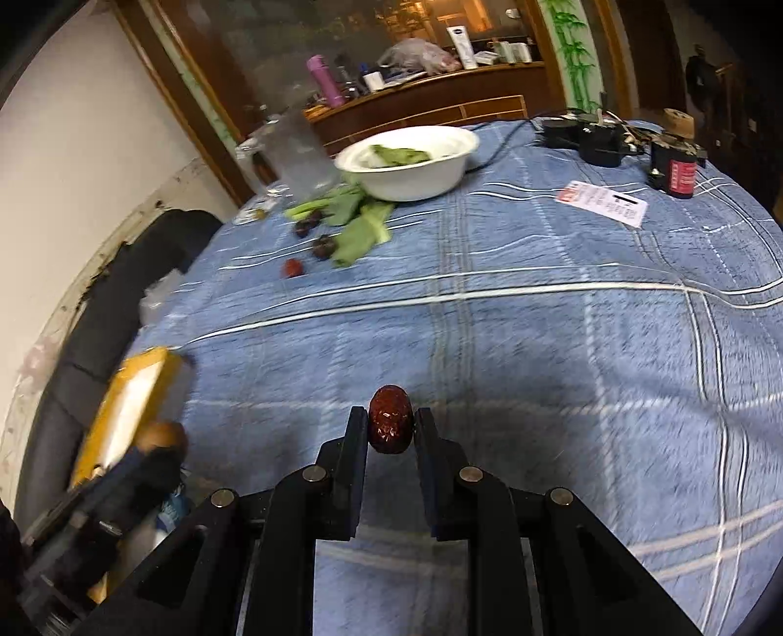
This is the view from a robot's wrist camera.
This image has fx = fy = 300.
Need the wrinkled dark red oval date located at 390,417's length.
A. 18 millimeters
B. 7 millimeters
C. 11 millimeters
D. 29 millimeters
D. 29 millimeters
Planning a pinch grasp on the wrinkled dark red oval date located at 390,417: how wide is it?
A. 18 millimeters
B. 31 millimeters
A. 18 millimeters
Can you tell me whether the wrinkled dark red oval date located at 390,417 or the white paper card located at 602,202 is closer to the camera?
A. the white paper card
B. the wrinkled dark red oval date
B. the wrinkled dark red oval date
